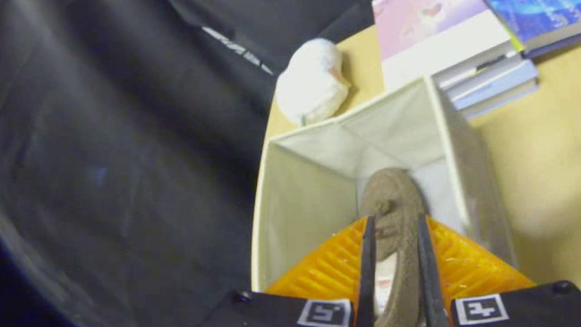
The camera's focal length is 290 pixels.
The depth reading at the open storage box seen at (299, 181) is thirteen inches.
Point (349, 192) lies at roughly fifteen inches from the camera.
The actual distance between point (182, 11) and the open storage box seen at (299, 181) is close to twenty-seven inches.
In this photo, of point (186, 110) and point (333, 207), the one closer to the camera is point (333, 207).
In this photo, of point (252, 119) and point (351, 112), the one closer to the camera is point (351, 112).
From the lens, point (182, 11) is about twenty-seven inches away.
